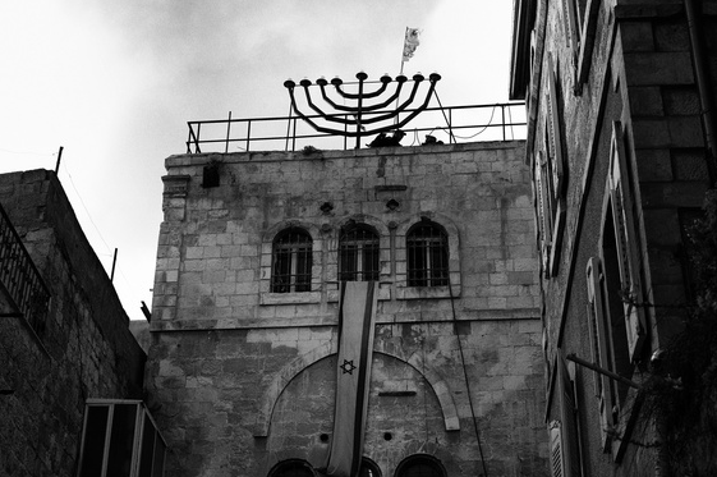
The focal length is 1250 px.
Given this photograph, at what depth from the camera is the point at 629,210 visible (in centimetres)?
877

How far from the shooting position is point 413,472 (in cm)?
1965

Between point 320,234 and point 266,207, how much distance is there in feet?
3.76

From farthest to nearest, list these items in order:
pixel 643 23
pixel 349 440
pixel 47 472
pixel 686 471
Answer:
pixel 349 440 → pixel 47 472 → pixel 643 23 → pixel 686 471

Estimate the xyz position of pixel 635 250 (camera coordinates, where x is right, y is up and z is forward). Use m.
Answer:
(1.90, -0.08, 8.61)

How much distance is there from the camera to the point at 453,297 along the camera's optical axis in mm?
20919

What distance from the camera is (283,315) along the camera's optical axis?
68.8 feet

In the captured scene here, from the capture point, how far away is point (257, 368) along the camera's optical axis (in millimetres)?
20550

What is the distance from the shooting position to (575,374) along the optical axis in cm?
1268

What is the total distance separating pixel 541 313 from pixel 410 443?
2.96m

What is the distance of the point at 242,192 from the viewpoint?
22.4 metres

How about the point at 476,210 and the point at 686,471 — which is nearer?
the point at 686,471

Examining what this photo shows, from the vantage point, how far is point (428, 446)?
19.7 m

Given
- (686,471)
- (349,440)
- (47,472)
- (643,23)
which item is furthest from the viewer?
(349,440)

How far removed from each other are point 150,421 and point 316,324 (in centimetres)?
363

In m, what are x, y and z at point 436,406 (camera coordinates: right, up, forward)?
(1.25, -2.68, 20.05)

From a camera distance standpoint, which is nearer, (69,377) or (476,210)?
(69,377)

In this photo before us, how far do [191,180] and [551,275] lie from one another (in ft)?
31.1

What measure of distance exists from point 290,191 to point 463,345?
4.31 meters

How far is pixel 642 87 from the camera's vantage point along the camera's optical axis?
899 cm

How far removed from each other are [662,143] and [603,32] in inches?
67.5

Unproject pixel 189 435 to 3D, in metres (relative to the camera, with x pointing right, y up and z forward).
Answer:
(-2.71, -3.16, 20.02)

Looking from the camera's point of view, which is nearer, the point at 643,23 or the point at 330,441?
the point at 643,23
